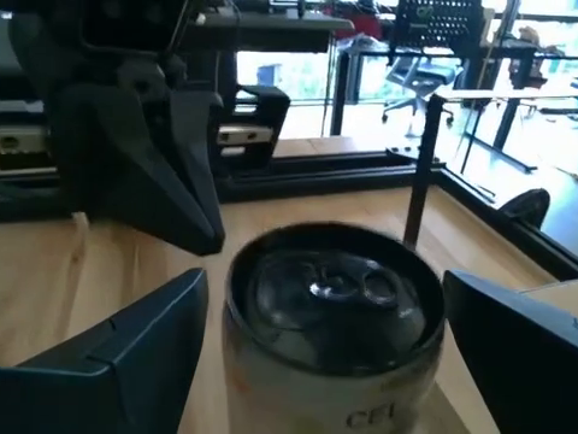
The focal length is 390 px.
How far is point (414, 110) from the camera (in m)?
3.44
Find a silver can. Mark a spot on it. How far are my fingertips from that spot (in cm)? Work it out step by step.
Where the fingertips would meet: pixel (335, 285), depth ≈ 10.9 cm
Silver can: pixel (334, 311), depth ≈ 9.9 cm
Forward = object depth - fingertip depth = 9.9 - 10.9 = -1.0 cm
Right of the fingertips ≈ -0.1 cm
Down from the fingertips ≈ 0.5 cm
Total distance = sqrt(forward^2 + right^2 + down^2) = sqrt((-1.0)^2 + (-0.1)^2 + 0.5^2) = 1.1 cm
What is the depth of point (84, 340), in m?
0.06
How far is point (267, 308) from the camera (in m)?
0.10
